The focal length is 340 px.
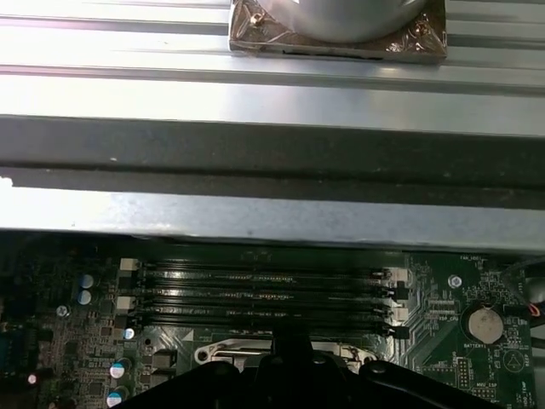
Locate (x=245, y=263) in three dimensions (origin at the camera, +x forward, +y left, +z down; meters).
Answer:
(0.198, 0.014, 0.032)

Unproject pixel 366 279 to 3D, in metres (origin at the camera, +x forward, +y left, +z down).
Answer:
(0.196, -0.056, 0.041)

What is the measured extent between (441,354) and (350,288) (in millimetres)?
64

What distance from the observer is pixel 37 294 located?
0.194 meters

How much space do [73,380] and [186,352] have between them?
0.210 feet

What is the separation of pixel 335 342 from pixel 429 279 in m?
0.067

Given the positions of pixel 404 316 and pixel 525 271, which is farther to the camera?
pixel 525 271

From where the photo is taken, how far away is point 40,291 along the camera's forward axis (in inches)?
7.64

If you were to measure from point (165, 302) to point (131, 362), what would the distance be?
1.50 inches

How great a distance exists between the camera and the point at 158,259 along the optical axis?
196 millimetres

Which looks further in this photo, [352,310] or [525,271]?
[525,271]

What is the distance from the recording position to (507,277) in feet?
0.657

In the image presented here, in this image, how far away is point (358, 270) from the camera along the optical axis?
0.648 feet

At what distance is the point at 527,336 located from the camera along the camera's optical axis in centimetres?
19.5

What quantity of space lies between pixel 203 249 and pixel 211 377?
3.89 inches

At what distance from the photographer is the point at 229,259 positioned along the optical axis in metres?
0.198

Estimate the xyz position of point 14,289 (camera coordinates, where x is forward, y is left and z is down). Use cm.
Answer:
(18.8, 14.4, 4.6)

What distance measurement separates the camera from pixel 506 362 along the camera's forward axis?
192 mm

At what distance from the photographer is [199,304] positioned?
194mm

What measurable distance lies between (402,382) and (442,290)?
0.116m

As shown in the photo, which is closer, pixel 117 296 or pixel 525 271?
pixel 117 296
